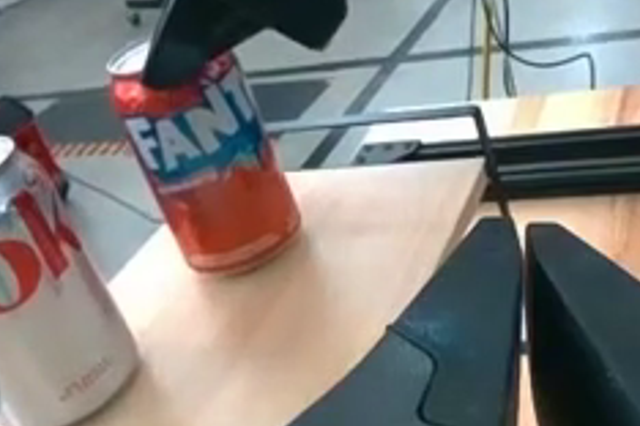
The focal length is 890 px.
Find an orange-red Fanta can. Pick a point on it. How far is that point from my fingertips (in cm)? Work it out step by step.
Where the fingertips would meet: at (522, 258), depth ≈ 11.0 cm
Orange-red Fanta can: at (206, 159), depth ≈ 43.5 cm
Ahead = object depth − fingertip depth = 43.5 − 11.0 = 32.5 cm
Right of the fingertips ≈ -12.5 cm
Down from the fingertips ≈ 0.9 cm
Distance = √(ahead² + right² + down²) = √(32.5² + (-12.5)² + 0.9²) = 34.8 cm
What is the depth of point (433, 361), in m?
0.07
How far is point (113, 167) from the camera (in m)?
3.00
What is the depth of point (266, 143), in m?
0.46
